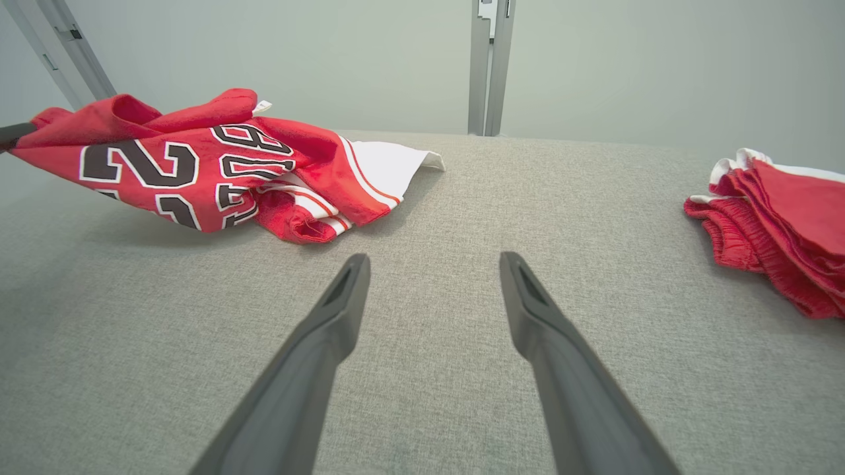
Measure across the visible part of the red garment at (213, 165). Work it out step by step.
Physical size ~ 13.5 cm
Opposite edges: (192, 227), (241, 89)
Apparent size = sqrt((241 - 192)**2 + (227 - 89)**2) = 146 px
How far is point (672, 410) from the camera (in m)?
0.181
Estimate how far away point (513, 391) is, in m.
0.192
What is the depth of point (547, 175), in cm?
35.8
